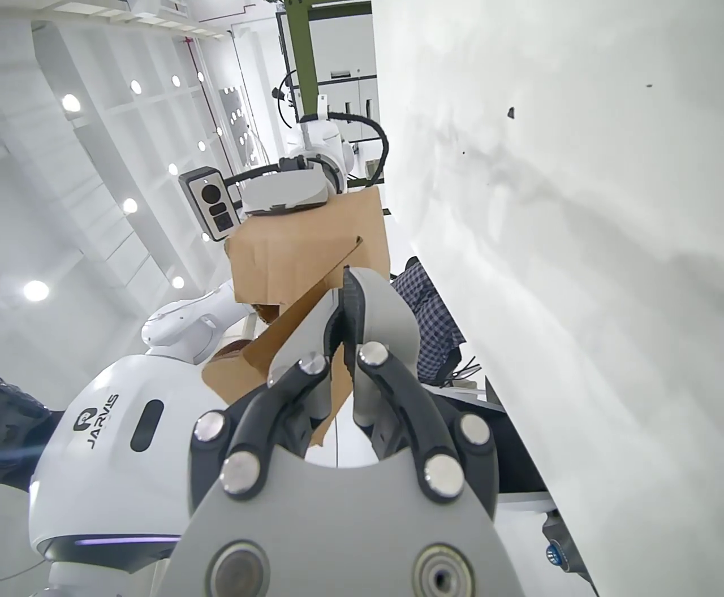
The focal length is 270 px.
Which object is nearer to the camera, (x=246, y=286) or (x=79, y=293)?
(x=246, y=286)

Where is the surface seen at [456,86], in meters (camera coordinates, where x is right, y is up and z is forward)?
(0.106, 0.202, 0.256)

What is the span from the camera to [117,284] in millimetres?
4017

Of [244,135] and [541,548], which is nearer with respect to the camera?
[541,548]

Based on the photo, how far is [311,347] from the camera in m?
0.095

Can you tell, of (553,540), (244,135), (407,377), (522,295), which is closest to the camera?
(407,377)

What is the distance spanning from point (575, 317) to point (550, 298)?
2.5cm

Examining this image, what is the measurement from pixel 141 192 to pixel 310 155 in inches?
216.47

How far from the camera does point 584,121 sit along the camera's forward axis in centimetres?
13.2

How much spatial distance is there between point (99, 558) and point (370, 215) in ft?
1.652

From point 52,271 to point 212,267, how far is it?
287.2cm

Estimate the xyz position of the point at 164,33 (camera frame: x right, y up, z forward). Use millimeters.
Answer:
(-3697, 5147, 4919)

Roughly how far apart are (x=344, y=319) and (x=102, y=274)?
5.292 meters

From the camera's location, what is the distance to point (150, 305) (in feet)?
14.654

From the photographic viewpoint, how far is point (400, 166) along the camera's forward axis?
1.690 ft

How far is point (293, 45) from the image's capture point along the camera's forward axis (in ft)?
2.305

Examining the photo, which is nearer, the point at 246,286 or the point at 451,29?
the point at 246,286

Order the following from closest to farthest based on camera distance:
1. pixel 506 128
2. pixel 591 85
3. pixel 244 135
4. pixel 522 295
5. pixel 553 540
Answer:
pixel 591 85
pixel 506 128
pixel 522 295
pixel 553 540
pixel 244 135

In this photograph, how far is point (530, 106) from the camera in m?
0.169

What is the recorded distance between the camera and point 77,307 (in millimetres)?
3514

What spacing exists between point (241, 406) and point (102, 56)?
248.56 inches

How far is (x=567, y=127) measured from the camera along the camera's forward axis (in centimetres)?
14.4

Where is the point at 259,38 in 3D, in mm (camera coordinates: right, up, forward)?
(-1841, 5151, 5203)
